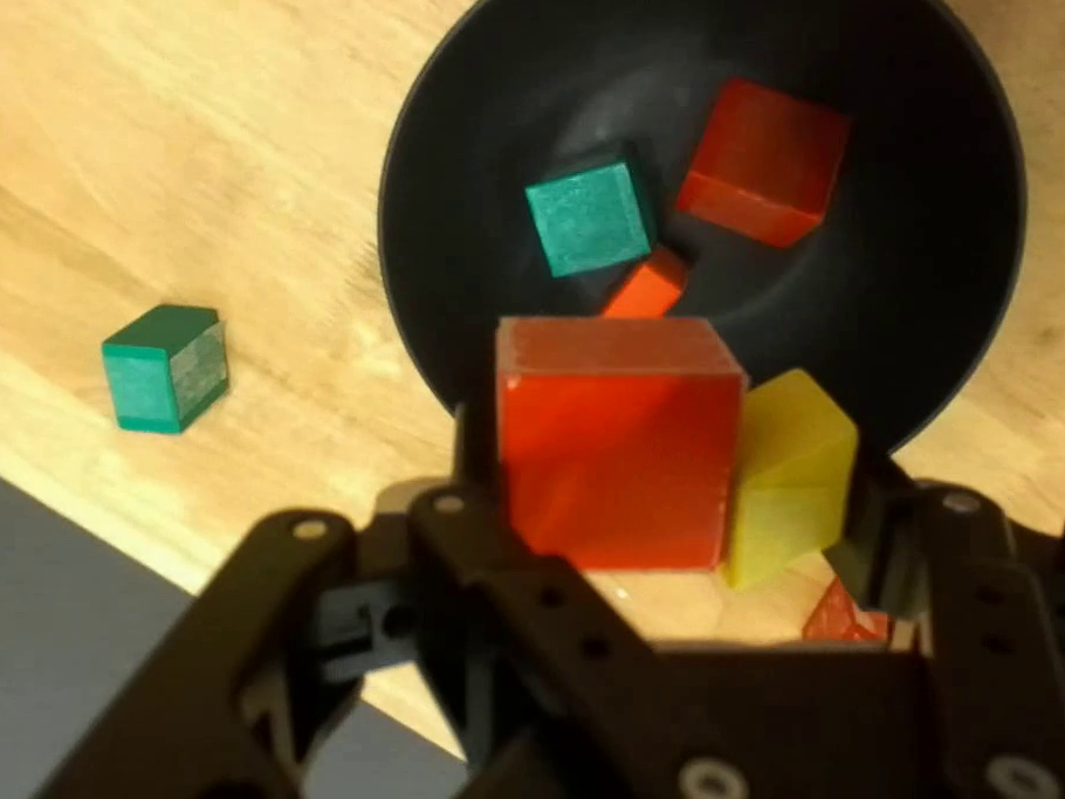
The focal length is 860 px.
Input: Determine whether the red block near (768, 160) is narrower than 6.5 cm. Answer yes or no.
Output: Yes
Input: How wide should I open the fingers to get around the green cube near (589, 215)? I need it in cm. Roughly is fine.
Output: 4 cm
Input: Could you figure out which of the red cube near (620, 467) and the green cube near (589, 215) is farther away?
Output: The green cube
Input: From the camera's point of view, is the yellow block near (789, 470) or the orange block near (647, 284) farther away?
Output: The orange block
